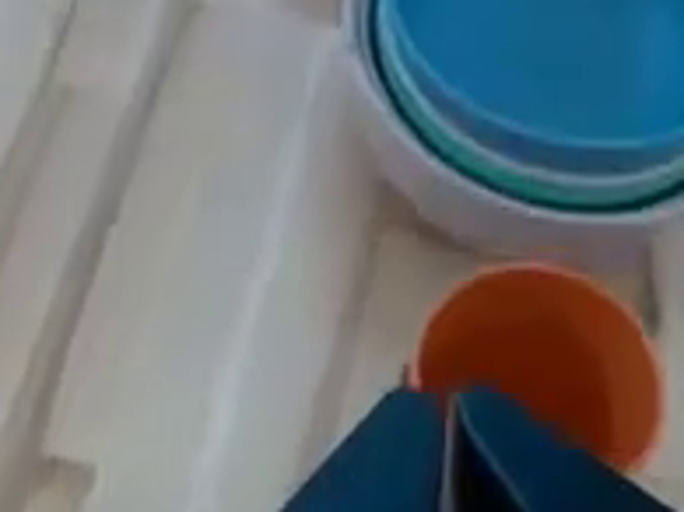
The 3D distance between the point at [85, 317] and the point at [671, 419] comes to 25.6 cm.
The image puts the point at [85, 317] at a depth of 48.6 cm.
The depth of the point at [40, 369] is 47.4 cm.
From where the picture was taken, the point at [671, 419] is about 49.2 cm away.
